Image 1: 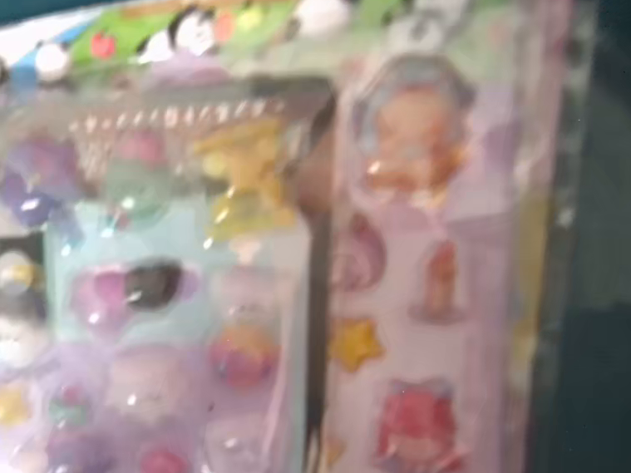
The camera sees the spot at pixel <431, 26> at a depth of 10.4 cm.
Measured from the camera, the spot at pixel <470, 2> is 10.5 cm away.
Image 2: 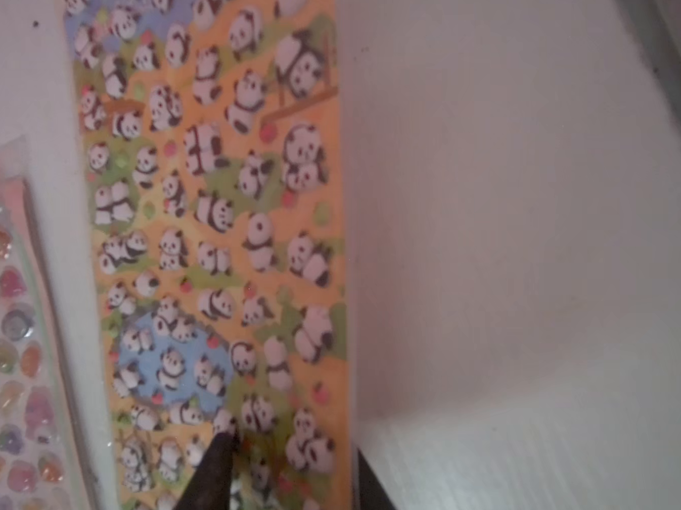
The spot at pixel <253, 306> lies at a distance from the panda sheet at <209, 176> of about 3.4 cm.
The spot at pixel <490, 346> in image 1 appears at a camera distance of 10.1 cm.
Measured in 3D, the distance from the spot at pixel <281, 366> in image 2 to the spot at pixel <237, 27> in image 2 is 7.7 cm.
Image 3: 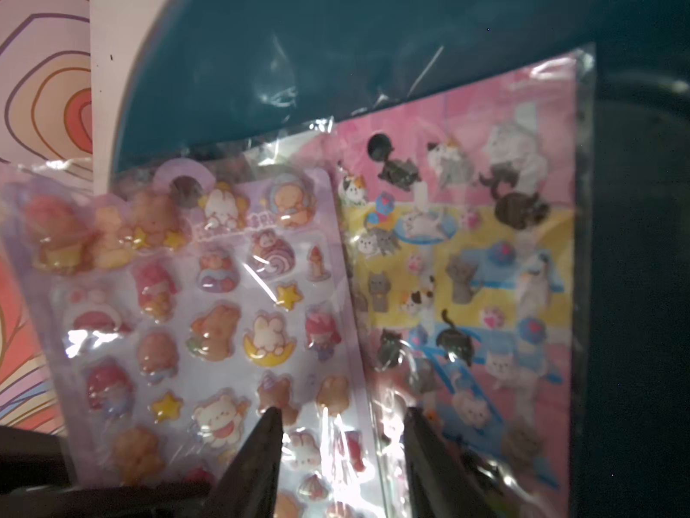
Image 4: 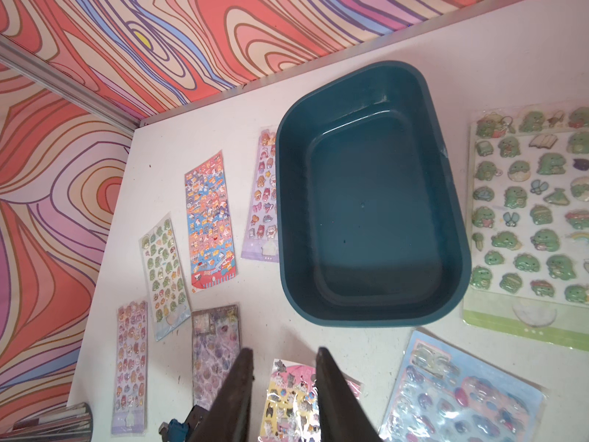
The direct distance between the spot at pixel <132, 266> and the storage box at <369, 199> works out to 48.2 cm.
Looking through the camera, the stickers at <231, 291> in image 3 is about 10.7 cm away.
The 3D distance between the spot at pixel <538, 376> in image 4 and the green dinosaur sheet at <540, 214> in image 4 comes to 12.8 cm.
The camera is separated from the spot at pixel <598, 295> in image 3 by 6.9 cm.
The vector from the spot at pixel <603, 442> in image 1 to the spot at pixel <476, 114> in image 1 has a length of 5.2 cm.
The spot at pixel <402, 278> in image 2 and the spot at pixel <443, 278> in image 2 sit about 1.1 cm from each other.
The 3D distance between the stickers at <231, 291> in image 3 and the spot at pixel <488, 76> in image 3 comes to 10.1 cm.
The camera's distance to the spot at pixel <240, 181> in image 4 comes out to 41.7 cm.
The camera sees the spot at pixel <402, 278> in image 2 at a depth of 10.3 cm.
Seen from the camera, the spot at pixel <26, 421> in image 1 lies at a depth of 9.4 cm.
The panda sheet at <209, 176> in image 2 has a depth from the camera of 8.4 cm.
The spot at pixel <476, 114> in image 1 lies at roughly 10.2 cm from the camera.
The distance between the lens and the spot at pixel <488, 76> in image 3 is 7.5 cm.
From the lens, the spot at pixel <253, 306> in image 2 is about 8.3 cm away.
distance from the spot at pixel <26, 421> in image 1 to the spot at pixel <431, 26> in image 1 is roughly 9.3 cm
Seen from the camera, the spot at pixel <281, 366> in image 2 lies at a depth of 8.1 cm.
